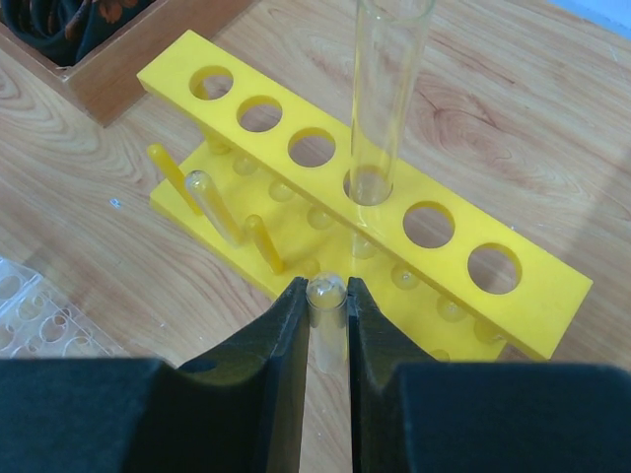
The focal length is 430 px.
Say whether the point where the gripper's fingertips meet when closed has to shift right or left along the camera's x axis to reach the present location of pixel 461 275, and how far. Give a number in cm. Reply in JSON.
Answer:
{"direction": "right", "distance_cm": 5.2}

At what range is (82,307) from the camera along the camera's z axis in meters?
0.268

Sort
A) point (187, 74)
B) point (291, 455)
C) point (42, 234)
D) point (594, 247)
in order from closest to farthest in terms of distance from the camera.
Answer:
point (291, 455)
point (187, 74)
point (594, 247)
point (42, 234)

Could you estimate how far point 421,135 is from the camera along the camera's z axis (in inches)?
11.72

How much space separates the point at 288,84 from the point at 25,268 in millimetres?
211

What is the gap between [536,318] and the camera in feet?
0.496

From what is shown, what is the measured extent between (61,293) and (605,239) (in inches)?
13.55

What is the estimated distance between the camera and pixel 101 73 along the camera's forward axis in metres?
0.290

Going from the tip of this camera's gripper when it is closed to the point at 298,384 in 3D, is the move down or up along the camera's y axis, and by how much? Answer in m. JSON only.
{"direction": "down", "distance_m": 0.018}

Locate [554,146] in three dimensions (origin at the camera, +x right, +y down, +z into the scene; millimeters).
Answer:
(170, -64, 287)

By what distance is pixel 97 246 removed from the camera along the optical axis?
0.930 ft

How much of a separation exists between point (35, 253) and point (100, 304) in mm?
59

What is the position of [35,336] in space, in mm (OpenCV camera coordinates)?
(-163, 58, 259)

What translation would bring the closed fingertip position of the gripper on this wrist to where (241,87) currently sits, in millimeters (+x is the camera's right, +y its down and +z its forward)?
(-41, -91, 60)

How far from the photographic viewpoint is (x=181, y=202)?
0.906 ft

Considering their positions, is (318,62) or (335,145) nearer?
(335,145)

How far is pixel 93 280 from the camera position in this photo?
0.903 ft

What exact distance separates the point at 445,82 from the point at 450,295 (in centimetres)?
21.0

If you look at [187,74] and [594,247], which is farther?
[594,247]

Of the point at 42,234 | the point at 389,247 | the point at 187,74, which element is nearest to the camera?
the point at 389,247

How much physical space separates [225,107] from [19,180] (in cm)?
19.2

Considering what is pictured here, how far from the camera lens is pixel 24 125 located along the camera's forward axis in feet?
1.066

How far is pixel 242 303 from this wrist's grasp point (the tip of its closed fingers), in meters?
0.125

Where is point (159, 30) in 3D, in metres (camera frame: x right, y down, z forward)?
(-0.109, -0.145, 0.304)

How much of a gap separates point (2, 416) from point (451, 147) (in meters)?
0.296

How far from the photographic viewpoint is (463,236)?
164 millimetres
